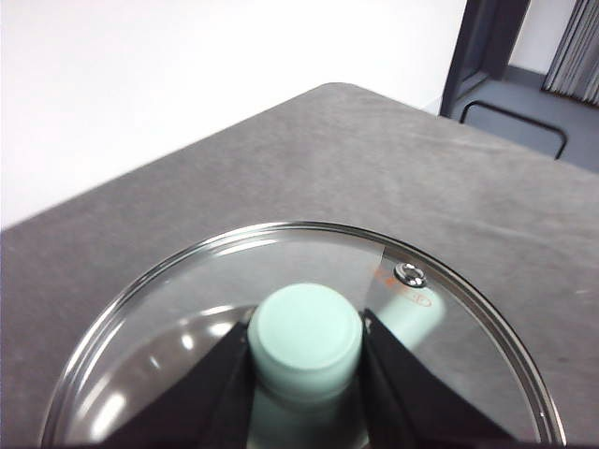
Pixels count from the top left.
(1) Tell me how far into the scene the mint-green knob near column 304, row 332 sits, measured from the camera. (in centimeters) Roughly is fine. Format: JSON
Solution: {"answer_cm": 11}
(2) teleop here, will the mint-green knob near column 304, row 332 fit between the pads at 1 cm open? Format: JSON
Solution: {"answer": false}
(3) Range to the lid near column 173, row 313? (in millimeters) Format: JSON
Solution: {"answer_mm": 173}
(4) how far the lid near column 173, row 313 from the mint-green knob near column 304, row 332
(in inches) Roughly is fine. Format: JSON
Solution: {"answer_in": 3}
